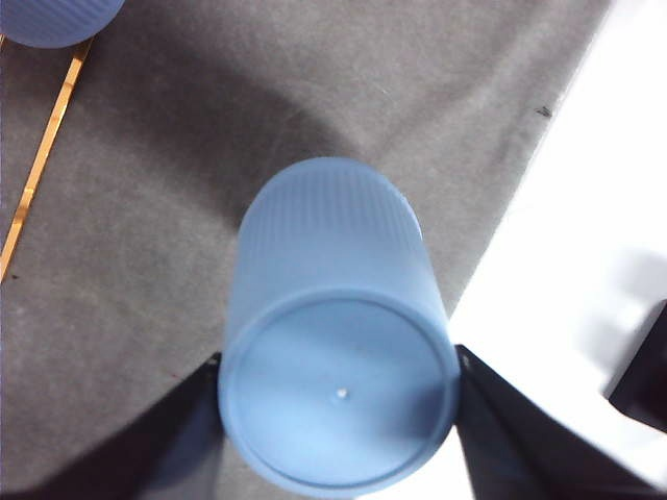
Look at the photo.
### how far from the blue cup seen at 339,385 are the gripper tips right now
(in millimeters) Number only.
17

